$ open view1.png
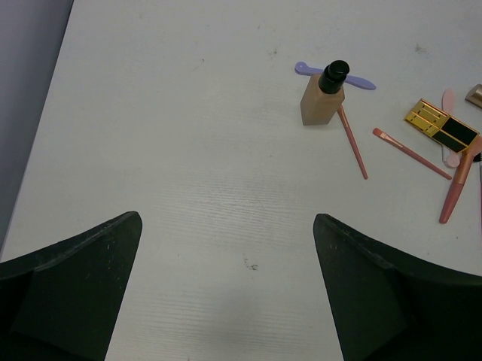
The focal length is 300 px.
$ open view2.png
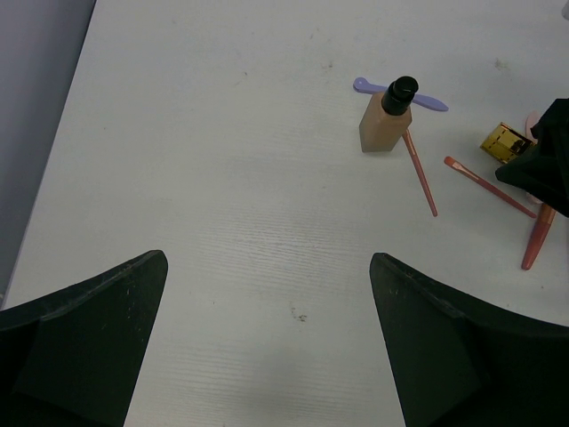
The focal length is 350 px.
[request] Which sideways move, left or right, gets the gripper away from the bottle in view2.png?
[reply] Left.
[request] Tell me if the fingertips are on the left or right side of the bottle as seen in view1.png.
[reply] Left.
